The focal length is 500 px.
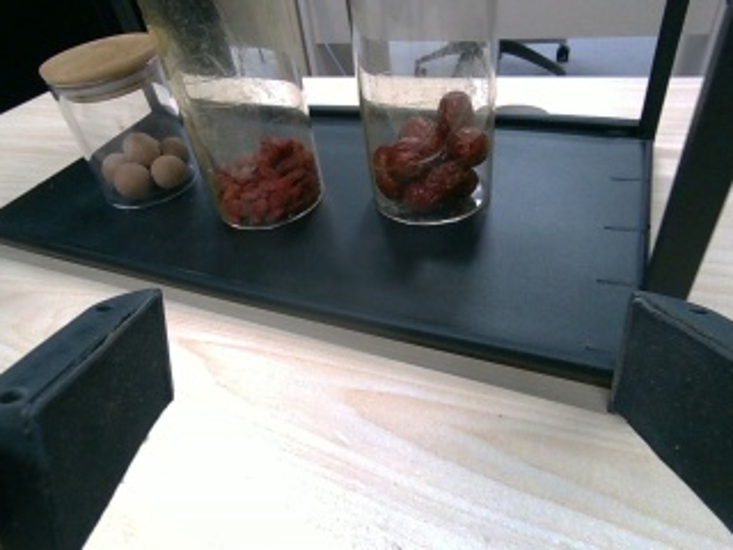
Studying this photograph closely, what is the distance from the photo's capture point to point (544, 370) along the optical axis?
185 mm

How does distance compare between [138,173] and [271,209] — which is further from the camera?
[138,173]

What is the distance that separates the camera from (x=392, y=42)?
204mm

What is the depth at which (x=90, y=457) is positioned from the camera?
2.66 inches

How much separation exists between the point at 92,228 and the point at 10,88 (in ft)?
3.682

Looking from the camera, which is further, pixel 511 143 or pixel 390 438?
pixel 511 143

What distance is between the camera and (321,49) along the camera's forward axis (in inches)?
67.00

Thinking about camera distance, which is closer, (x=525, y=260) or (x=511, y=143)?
(x=525, y=260)

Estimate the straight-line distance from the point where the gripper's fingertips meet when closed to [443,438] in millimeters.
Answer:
85

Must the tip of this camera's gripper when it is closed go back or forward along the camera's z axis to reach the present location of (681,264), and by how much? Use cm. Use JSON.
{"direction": "forward", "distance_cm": 1.9}

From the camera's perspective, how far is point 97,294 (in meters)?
0.264

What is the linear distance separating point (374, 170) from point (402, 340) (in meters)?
0.095

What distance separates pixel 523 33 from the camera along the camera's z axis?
149.4 centimetres

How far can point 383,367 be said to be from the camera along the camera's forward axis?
0.203 meters

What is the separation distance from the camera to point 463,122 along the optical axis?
0.744ft

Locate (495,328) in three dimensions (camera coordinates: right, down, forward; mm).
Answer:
(51, 21, 201)

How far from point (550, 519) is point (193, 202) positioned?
259 millimetres

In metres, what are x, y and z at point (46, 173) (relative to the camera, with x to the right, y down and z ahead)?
(-0.263, -0.084, 0.397)

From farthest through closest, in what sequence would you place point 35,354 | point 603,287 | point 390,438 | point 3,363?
point 3,363 → point 603,287 → point 390,438 → point 35,354

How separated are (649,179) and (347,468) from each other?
0.707 ft

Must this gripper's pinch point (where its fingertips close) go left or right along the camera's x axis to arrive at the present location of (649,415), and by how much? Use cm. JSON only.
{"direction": "right", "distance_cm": 4.6}

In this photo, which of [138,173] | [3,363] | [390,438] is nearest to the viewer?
[390,438]

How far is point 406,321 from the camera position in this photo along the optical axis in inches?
7.95

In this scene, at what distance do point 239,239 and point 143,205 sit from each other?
0.278 feet

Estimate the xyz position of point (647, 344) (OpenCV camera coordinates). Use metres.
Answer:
(0.049, 0.012, 0.089)

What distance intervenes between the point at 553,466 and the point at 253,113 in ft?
0.641

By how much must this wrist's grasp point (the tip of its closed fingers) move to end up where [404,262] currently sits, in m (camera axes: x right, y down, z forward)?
(0.014, -0.013, 0.128)
